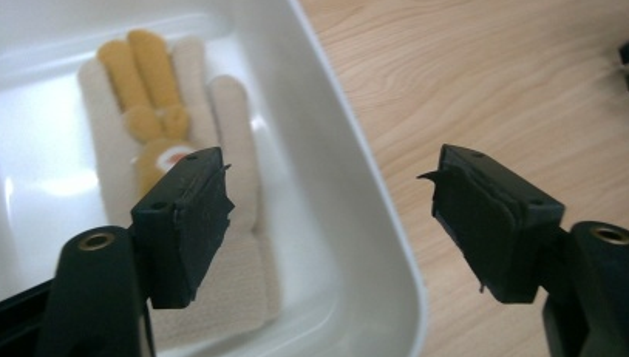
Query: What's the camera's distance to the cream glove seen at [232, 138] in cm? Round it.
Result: Approx. 22 cm
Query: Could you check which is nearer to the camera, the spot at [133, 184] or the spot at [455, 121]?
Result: The spot at [133, 184]
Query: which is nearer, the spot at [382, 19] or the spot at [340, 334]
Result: The spot at [340, 334]
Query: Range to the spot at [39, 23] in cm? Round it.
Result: Approx. 24 cm
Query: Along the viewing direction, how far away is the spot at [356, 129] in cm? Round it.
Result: Approx. 27 cm
